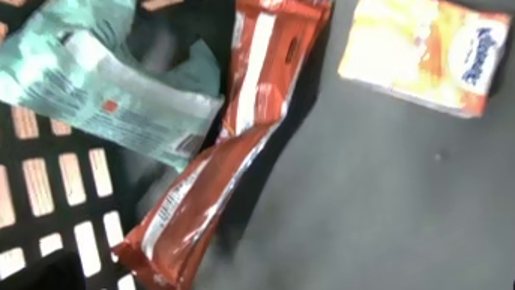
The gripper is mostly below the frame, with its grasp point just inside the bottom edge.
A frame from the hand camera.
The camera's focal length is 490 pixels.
Give me the side offset to the orange foil packet at 280,18, measured from the fingertips. Report lengths in millimetres. Reply in plain English.
=> Centering the tool tip on the orange foil packet at 280,18 calls for a sideways translation of 10 mm to the left.
How far forward until the jaws are level with the orange foil packet at 280,18, in millimetres? Reply in plain English.
=> Only counting the approach direction, the orange foil packet at 280,18 is forward of the fingertip plane by 183 mm.
